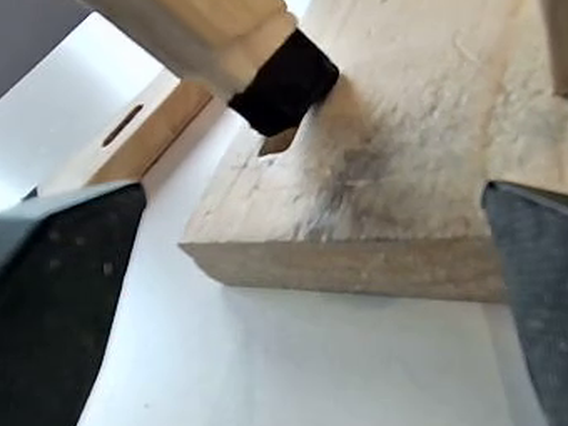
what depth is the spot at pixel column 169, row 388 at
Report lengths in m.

0.151

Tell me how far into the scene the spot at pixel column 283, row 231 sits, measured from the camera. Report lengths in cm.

13.1

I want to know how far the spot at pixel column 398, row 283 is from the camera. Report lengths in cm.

11.8

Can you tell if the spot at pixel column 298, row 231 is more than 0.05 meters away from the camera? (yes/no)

yes

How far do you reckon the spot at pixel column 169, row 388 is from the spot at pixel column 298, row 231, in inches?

2.5

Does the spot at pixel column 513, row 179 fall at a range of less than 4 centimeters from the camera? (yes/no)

no

